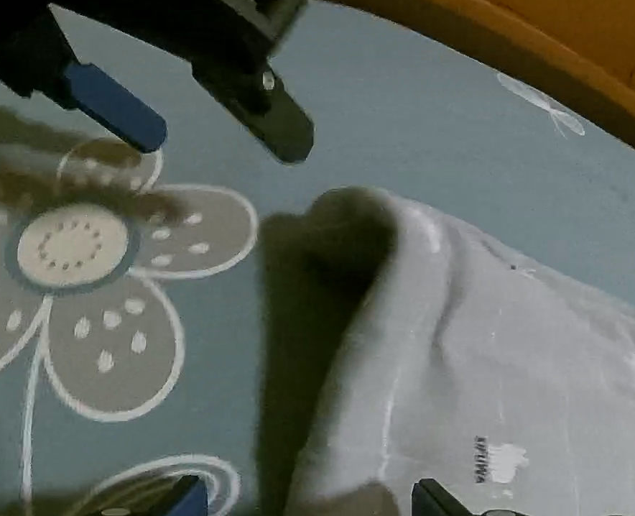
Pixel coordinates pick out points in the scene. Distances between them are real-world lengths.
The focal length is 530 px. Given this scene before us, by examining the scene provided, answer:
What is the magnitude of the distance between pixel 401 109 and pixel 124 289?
240 millimetres

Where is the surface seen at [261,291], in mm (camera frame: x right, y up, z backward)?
(-21, -13, -206)

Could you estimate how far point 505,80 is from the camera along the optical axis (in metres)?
0.51

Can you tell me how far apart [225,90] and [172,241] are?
0.243 feet

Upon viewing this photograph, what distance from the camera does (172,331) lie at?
7.08 inches

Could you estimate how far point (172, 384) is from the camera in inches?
6.55

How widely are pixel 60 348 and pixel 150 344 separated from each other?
3.1cm

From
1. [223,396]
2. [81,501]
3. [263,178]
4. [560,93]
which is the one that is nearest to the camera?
[81,501]

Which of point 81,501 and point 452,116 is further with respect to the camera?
point 452,116

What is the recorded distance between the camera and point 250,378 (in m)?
0.18

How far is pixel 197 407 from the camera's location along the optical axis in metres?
0.16

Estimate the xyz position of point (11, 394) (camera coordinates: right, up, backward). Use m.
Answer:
(-0.095, -0.038, -0.143)

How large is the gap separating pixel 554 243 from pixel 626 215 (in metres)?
0.16

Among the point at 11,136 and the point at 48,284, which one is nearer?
the point at 48,284

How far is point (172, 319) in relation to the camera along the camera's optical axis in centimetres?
18.3

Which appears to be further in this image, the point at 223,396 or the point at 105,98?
the point at 105,98

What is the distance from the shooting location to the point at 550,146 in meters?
0.44

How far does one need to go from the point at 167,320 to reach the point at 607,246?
0.33m

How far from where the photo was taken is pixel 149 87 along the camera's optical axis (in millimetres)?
272

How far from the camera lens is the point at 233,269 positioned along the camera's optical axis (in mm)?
209

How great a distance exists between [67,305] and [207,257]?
5.8 cm

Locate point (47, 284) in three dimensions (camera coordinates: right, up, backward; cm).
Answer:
(-9.6, -0.6, -17.4)

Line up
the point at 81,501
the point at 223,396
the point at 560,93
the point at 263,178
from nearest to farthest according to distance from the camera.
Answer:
the point at 81,501
the point at 223,396
the point at 263,178
the point at 560,93
